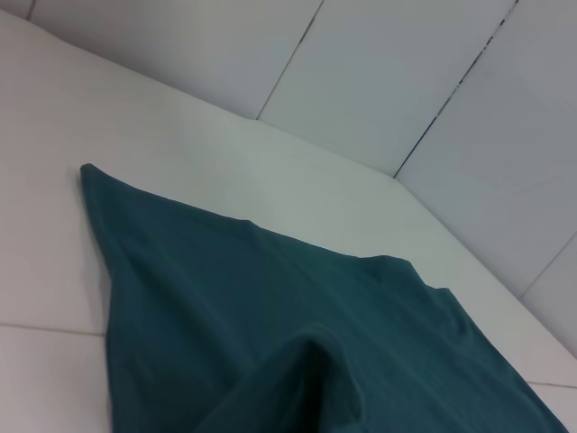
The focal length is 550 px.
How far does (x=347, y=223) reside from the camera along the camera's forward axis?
78.9cm

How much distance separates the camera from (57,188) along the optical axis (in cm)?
46.2

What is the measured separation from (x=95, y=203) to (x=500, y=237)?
0.770 m

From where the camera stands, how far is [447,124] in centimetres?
112.9

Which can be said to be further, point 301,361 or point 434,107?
point 434,107

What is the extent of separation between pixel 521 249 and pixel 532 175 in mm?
132

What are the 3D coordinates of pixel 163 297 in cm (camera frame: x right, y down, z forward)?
(-8.7, 5.6, 40.1)

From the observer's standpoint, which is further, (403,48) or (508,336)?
(403,48)

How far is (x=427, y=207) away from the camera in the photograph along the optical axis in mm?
1124

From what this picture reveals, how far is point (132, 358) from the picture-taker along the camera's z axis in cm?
34.3

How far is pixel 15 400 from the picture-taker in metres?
0.283

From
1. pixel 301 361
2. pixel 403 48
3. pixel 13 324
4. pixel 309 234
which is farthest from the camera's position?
pixel 403 48

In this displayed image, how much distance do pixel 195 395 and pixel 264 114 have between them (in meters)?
0.702

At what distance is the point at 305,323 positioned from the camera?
48.9cm

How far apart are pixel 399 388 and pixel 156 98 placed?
525 mm

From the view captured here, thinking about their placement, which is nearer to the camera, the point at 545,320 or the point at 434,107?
the point at 545,320

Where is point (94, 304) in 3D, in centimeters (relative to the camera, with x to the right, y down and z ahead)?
(-12.6, 5.6, 37.1)

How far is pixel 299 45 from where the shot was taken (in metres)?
0.928

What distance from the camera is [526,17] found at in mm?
1039

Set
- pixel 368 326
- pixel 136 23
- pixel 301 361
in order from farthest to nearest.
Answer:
1. pixel 136 23
2. pixel 368 326
3. pixel 301 361

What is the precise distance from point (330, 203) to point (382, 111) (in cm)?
34.8

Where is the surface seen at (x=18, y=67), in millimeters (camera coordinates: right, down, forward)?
(-296, -172, 622)

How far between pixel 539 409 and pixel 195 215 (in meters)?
0.424
